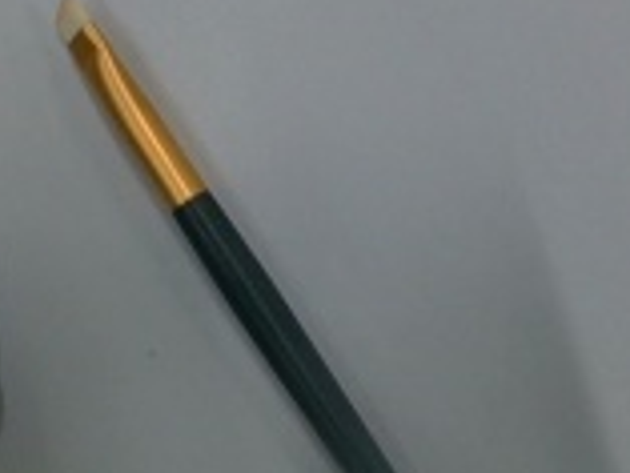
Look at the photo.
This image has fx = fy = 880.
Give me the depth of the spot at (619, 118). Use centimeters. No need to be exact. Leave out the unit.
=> 16
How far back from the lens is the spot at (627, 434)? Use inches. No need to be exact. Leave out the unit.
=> 6
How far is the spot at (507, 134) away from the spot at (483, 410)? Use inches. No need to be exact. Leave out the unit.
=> 2
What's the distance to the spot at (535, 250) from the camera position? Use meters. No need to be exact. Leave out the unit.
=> 0.15
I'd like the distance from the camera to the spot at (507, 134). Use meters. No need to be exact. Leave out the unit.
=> 0.16
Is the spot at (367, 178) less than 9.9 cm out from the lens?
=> no
